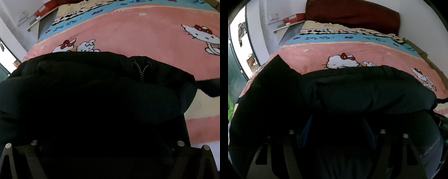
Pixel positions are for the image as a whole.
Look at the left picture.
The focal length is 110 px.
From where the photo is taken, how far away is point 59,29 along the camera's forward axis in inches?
25.55

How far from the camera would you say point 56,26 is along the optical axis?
729 millimetres

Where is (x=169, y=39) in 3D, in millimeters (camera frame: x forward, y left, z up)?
(231, -164, 138)

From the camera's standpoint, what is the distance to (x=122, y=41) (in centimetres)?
27.6

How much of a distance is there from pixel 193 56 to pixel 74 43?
0.390m

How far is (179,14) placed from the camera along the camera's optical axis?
0.315 metres

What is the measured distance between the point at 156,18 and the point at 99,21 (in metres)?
0.261

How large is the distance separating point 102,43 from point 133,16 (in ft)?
0.716

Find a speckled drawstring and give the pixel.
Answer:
[140, 71]

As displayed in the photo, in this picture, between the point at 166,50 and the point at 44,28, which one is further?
the point at 44,28

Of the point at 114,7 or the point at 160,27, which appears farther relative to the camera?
the point at 114,7

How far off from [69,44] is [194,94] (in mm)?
421

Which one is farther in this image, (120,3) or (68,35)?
(120,3)

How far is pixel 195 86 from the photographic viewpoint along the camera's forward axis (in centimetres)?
12.1

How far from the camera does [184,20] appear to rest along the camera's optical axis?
0.280m

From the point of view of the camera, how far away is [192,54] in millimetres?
183

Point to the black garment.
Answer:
(89, 94)

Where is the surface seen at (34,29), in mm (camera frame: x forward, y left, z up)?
(832, 870, 706)

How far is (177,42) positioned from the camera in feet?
0.711
